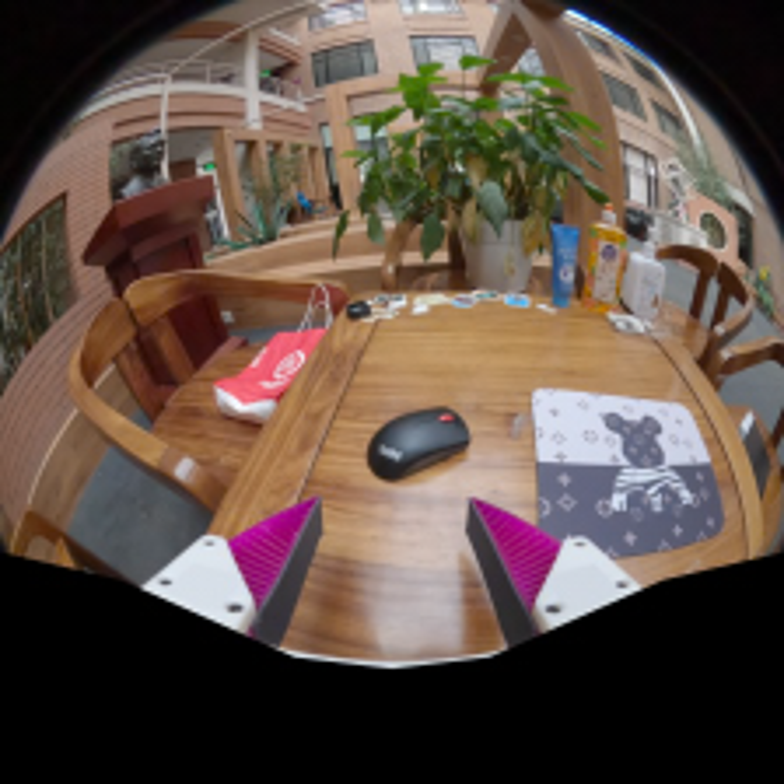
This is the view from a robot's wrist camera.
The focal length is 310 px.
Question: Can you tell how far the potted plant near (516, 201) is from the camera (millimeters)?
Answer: 781 millimeters

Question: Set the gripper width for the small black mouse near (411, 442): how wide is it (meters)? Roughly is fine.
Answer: 0.05 meters

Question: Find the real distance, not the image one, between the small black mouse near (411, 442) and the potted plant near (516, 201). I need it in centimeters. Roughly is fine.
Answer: 91 centimeters

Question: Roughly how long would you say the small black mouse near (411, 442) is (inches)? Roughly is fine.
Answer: 4 inches

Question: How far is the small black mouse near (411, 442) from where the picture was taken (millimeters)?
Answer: 266 millimeters

